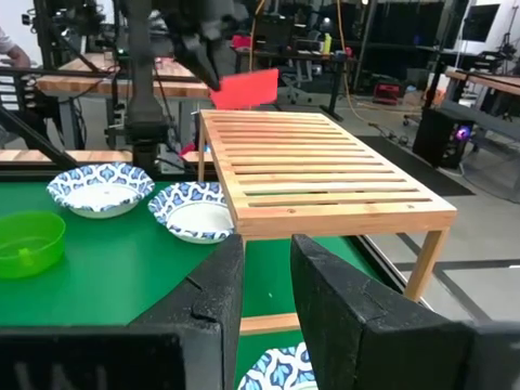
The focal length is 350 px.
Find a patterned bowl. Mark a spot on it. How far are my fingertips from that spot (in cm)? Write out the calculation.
Where the fingertips would meet: at (272, 253), depth ≈ 10.9 cm
Patterned bowl: at (102, 190), depth ≈ 59.7 cm
Forward = object depth − fingertip depth = 59.7 − 10.9 = 48.8 cm
Right of the fingertips ≈ -24.3 cm
Down from the fingertips ≈ -2.4 cm
Total distance = √(forward² + right² + down²) = √(48.8² + (-24.3)² + (-2.4)²) = 54.6 cm
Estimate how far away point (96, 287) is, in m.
0.45
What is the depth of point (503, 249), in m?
2.05
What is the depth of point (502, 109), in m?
2.81
